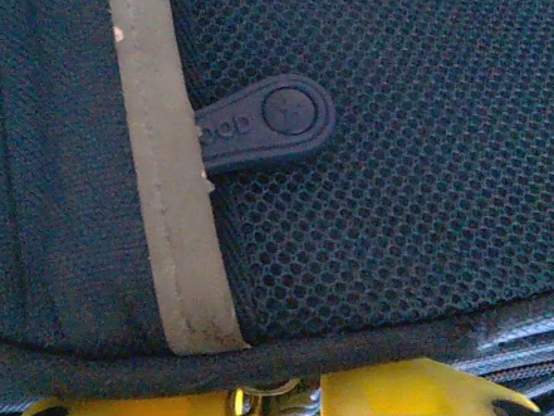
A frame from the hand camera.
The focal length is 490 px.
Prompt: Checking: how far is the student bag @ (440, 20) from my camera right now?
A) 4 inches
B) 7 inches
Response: A

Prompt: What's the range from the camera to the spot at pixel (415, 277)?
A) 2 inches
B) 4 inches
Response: B

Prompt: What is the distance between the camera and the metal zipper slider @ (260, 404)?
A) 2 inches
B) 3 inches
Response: B

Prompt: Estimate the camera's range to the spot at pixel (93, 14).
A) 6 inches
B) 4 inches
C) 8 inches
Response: B

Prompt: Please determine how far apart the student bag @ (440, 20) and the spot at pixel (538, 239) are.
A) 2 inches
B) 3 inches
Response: A

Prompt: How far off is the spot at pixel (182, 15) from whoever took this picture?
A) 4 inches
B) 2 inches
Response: A

